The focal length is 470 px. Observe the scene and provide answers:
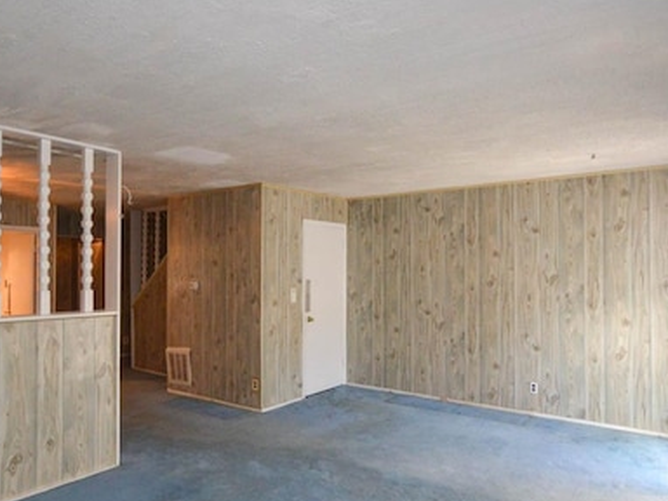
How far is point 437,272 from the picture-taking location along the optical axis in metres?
5.74

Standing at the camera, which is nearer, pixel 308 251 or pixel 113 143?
pixel 113 143

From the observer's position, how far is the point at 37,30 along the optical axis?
1.94m

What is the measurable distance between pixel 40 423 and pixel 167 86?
2551mm

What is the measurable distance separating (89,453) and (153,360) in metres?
3.82

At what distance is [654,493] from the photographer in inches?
129

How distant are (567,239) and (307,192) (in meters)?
3.00

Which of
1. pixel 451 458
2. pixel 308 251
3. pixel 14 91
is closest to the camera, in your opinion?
pixel 14 91

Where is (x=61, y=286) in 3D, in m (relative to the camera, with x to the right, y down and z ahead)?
(-5.17, 0.68, 9.02)

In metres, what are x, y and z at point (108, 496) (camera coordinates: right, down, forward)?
(-1.53, 1.68, 3.21)

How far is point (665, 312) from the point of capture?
439 cm

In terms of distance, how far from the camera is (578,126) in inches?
126

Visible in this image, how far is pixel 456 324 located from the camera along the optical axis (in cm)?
556

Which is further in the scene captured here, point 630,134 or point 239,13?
point 630,134

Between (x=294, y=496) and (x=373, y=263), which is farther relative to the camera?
(x=373, y=263)

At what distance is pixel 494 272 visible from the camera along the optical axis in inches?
209

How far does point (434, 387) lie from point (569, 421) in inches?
59.5

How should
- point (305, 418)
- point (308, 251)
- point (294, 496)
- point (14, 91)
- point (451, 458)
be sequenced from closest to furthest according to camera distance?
point (14, 91) < point (294, 496) < point (451, 458) < point (305, 418) < point (308, 251)

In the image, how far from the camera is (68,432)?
349cm

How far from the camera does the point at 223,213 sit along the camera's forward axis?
5641 millimetres

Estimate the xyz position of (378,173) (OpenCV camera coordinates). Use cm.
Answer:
(45, -78, 477)

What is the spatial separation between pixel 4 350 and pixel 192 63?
241cm

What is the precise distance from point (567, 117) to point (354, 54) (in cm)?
166
